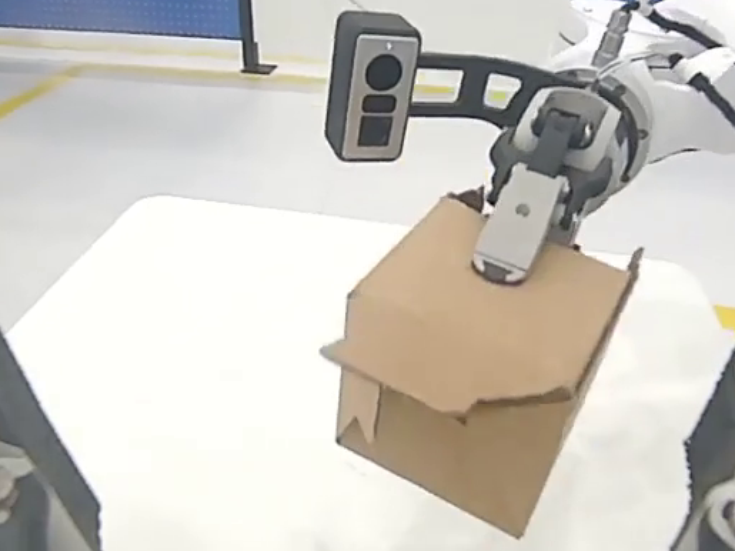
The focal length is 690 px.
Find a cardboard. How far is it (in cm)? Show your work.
Location: (465, 381)
Edges: (352, 293), (583, 398)
Size in pixels = √((583 - 352)² + (398 - 293)²) = 254 px
True size ≈ 8.2 cm
Depth = focal length · true size / size in pixels = 690 · 8.2 / 254 = 22.3 cm
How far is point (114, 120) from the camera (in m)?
2.655
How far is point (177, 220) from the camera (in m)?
0.709
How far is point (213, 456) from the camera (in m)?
0.452
